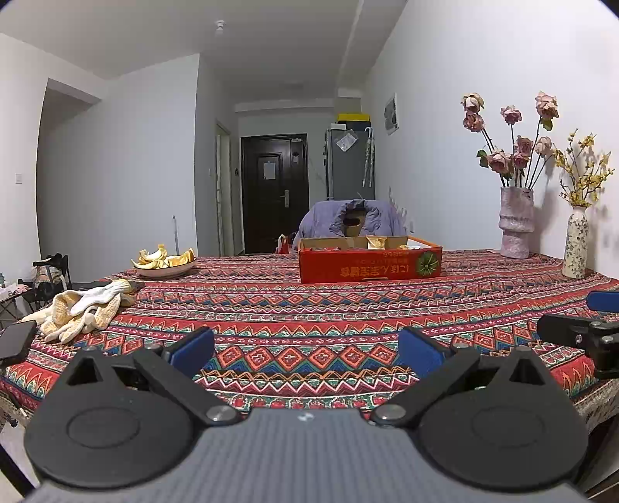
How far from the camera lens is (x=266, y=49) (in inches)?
102.91

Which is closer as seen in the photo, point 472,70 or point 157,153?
point 472,70

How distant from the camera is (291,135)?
4.74 meters

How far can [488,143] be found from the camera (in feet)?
2.47

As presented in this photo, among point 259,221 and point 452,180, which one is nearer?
point 452,180

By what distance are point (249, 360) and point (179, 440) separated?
0.906 ft

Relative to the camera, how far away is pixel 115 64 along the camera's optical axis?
2.21 metres

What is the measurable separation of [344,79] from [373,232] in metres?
2.88

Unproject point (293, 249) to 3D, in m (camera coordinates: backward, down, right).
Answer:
(-1.649, -0.050, -0.083)

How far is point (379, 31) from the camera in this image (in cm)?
204.0

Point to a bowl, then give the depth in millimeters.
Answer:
(165, 272), 655 millimeters

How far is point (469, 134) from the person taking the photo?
1.20 meters

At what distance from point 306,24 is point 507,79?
7.116 ft

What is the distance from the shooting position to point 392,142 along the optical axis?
2.47 meters

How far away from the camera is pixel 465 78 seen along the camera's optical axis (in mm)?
1108

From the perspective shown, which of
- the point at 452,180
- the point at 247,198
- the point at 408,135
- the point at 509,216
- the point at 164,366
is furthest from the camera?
the point at 247,198

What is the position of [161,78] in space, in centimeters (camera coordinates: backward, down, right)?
(-251.7, -204.4, -165.6)

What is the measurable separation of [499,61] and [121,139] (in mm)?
3513
